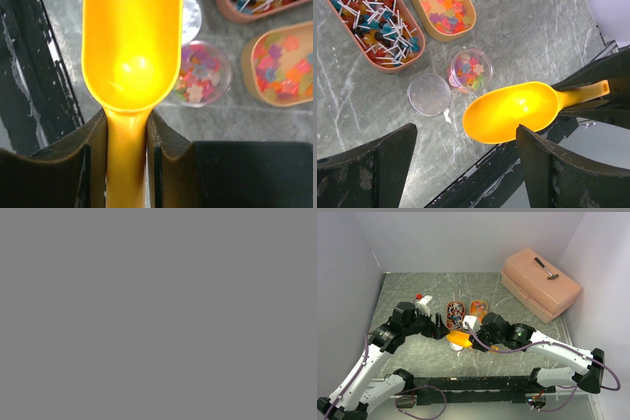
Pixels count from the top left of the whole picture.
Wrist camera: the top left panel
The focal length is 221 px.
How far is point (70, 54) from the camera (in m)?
0.334
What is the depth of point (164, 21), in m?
0.140
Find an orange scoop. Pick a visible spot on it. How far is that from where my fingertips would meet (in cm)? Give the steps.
Where the fingertips would meet: pixel (129, 113), depth: about 14.9 cm
Orange scoop: pixel (131, 41), depth: about 15.0 cm
Ahead = object depth - fingertip depth = 15.0 - 14.9 = 0.1 cm
Right of the fingertips: about 0.2 cm
Down from the fingertips: about -4.9 cm
Total distance = sqrt(ahead^2 + right^2 + down^2) = sqrt(0.1^2 + 0.2^2 + (-4.9)^2) = 4.9 cm
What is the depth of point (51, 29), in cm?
33.3
